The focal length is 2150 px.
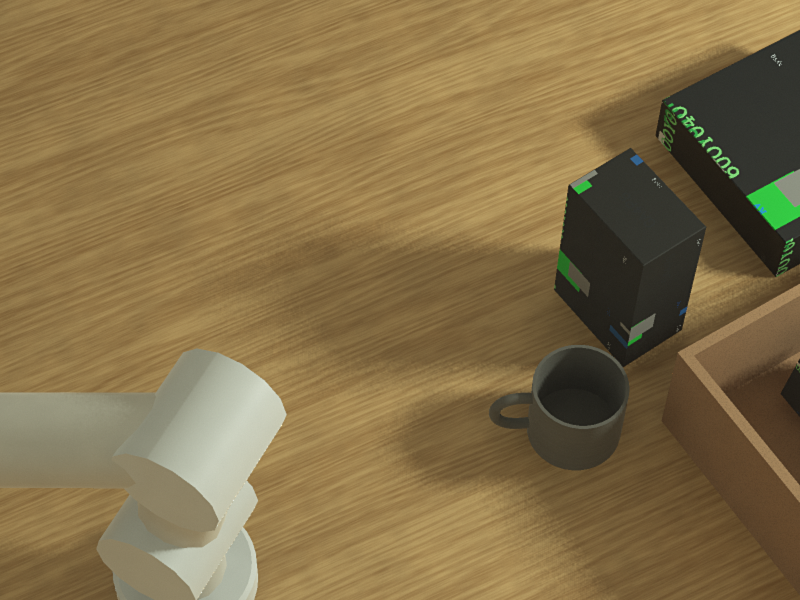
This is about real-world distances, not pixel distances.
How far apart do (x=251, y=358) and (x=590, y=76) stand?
0.463 metres

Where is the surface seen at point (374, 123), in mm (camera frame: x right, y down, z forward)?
(-25, -173, 2113)

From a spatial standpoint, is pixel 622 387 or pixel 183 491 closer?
pixel 183 491

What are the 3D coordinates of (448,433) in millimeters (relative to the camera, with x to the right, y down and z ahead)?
(43, 120, 1929)

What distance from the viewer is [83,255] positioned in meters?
2.025

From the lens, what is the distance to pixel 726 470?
73.34 inches

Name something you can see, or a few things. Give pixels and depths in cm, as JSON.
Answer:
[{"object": "box", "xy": [627, 256], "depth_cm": 184.1}]

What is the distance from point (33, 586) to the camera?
1.844m

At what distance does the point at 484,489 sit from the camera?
1899 mm

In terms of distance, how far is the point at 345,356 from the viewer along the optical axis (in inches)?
77.58

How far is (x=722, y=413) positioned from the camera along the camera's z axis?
1815 mm

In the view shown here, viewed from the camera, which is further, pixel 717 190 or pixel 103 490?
pixel 717 190

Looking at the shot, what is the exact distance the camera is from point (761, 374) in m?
1.963

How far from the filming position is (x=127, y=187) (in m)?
2.068

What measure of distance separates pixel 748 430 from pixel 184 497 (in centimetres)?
50.6

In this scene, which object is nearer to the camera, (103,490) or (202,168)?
(103,490)

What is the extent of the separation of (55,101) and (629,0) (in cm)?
59.0

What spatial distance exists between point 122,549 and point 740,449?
0.523 m
